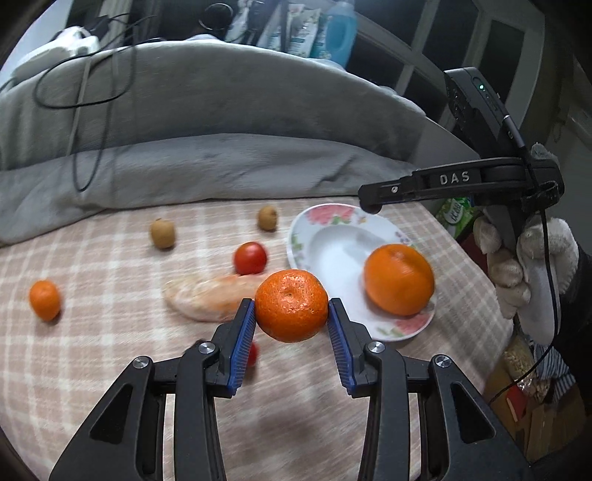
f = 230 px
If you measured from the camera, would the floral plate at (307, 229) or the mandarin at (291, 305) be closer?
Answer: Closer: the mandarin
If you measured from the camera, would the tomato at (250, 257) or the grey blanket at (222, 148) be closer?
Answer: Closer: the tomato
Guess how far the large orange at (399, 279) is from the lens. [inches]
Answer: The camera is 7.0 in from the large orange at (399, 279).
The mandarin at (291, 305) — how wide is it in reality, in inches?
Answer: 1.5 in, roughly.
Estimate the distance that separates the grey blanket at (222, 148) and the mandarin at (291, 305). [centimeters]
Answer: It comes to 22.3 cm.
